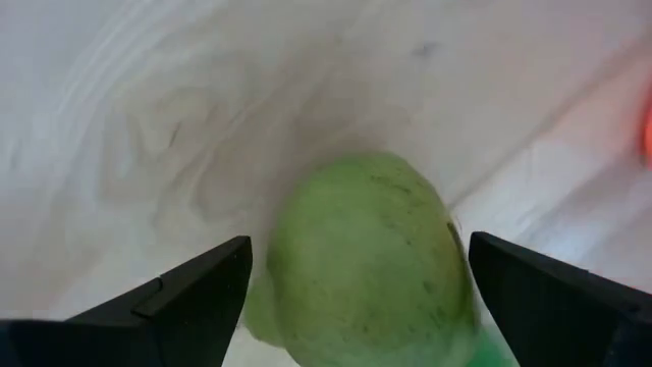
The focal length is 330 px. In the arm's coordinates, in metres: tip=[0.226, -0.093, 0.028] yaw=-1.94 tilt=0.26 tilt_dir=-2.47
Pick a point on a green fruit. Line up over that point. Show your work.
Green fruit: pixel (367, 268)
Spot straight below the gripper: (359, 244)
Error right in the picture ≈ -0.002 m
Error up in the picture ≈ 0.002 m
Picture right, in the arm's axes = (cos(yaw), sin(yaw)) = (cos(-1.94), sin(-1.94)) = (-0.361, -0.933)
Picture up, in the arm's axes = (-sin(yaw), cos(yaw)) = (0.933, -0.361)
Move = error right × picture right + error up × picture up = -0.002 × (-0.361, -0.933) + 0.002 × (0.933, -0.361) = (0.003, 0.001) m
Target = tip + move = (0.226, -0.093) + (0.003, 0.001) = (0.229, -0.092) m
Distance to move = √(0.003² + 0.001²) = 0.003 m
Lined up already (within 0.02 m)? 0.003 < 0.02, so yes
